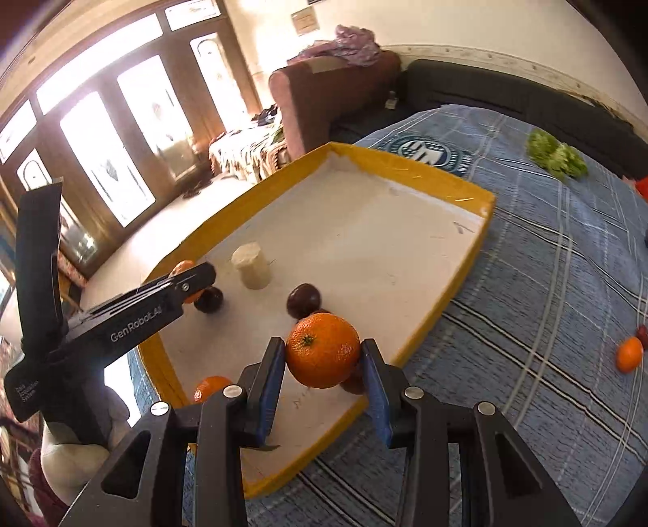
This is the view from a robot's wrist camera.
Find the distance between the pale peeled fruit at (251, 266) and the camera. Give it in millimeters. About 205 mm
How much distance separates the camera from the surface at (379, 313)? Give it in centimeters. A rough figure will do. About 18 cm
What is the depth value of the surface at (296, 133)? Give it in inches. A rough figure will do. About 46 in
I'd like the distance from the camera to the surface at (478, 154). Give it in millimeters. About 304 mm
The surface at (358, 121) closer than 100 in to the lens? Yes
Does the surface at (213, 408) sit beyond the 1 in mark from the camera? Yes
